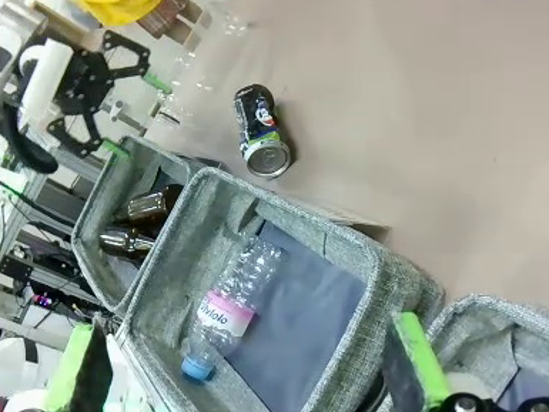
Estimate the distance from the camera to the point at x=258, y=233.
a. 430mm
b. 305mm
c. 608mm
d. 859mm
c
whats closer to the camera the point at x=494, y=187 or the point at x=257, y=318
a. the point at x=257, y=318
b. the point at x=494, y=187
b
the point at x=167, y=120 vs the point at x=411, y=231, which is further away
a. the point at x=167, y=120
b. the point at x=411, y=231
a
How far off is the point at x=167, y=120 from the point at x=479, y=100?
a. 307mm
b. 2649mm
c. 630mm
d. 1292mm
c
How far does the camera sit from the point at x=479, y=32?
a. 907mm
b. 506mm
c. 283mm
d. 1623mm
b
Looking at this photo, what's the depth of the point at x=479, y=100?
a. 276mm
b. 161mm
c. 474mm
c
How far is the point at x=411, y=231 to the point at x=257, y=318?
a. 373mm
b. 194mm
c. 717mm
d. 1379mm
b
